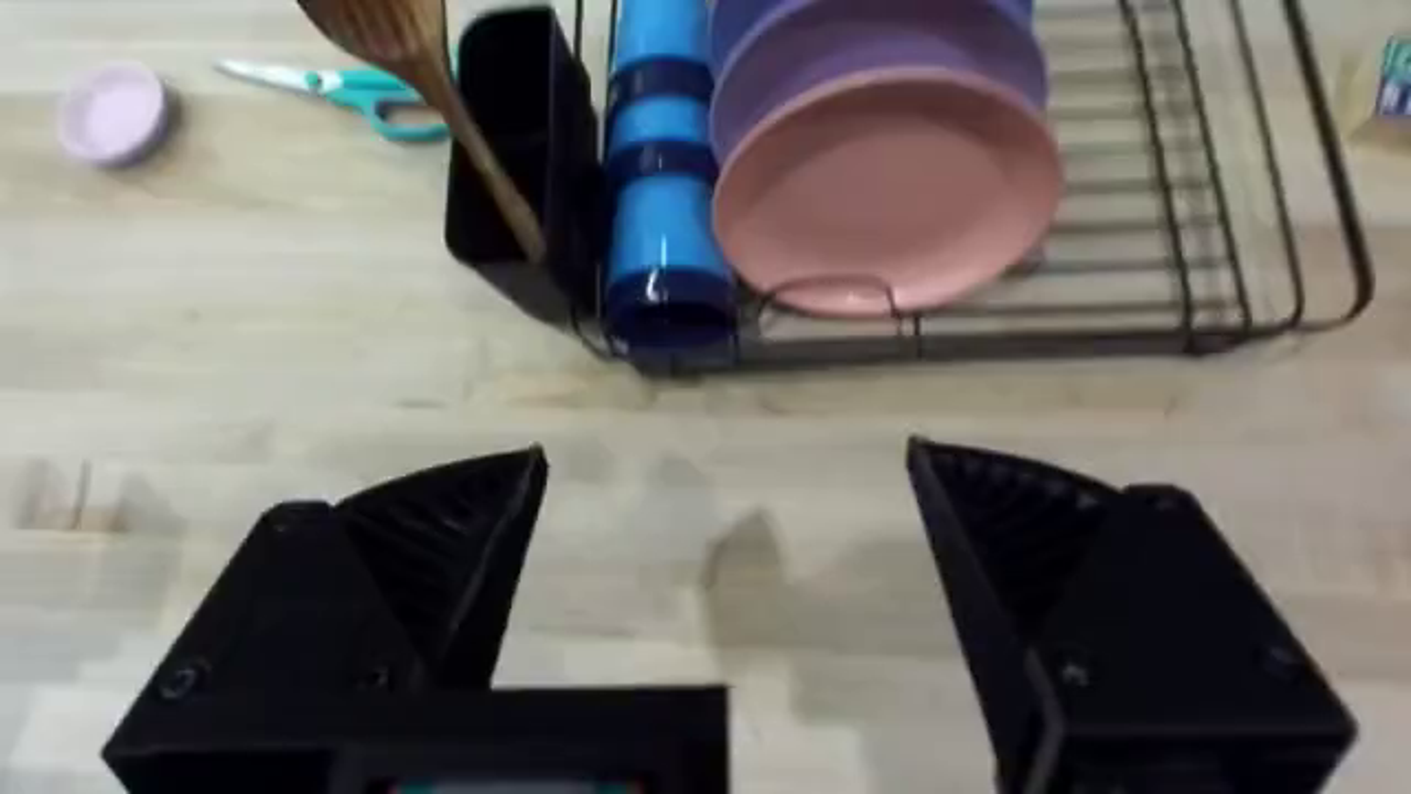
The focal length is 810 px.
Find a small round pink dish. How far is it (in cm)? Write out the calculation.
Position in the image: (889, 190)
Edge pixels: (717, 192), (1061, 192)
Size in pixels = 1061 - 717 = 344 px
Real size: about 17.2 cm
Depth = focal length * real size / size in pixels = 810 * 17.2 / 344 = 40.5 cm
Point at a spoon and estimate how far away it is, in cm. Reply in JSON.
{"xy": [389, 31], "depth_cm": 38.3}
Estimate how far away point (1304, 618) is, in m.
0.443
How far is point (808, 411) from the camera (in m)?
0.496
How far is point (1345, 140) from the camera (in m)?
0.520
